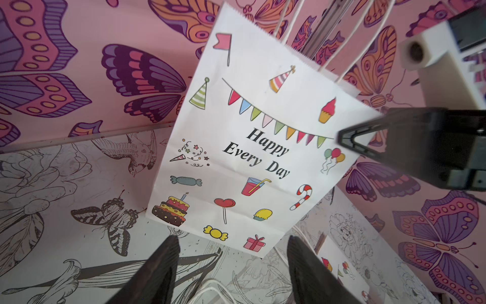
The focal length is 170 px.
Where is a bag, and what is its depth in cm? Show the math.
Position in the image: (254, 160)
Endpoints: (226, 245), (301, 59)
Apparent size = √((301 − 226)² + (245 − 59)²) = 201 px
Physical size ≈ 26.4 cm
Distance from the camera = focal length × physical size / apparent size = 170 × 26.4 / 201 = 22.3 cm
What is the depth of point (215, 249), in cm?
29.2
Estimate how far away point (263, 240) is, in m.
0.275
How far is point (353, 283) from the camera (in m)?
0.363
